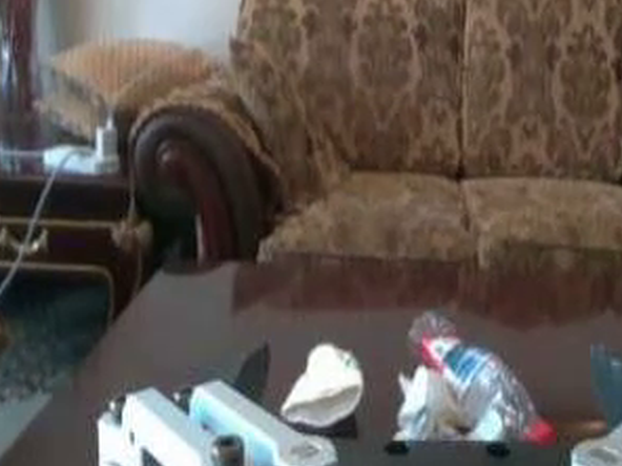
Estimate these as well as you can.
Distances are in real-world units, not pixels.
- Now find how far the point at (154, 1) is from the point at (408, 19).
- roughly 0.92 metres
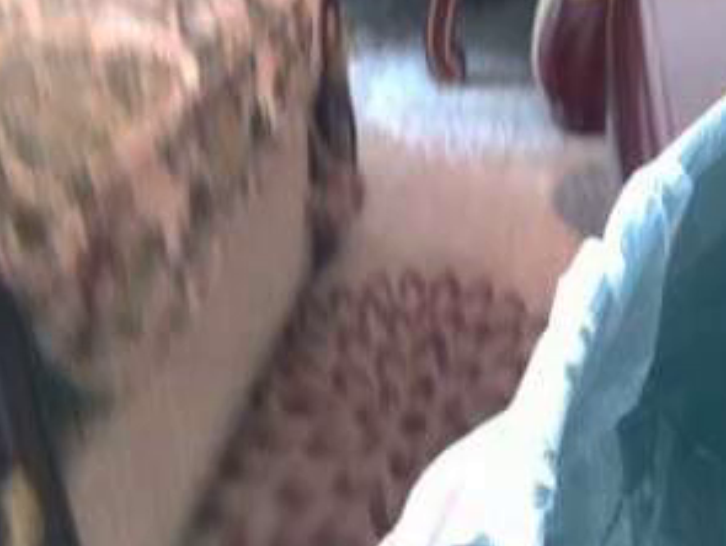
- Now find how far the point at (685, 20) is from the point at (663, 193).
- roughly 0.45 metres
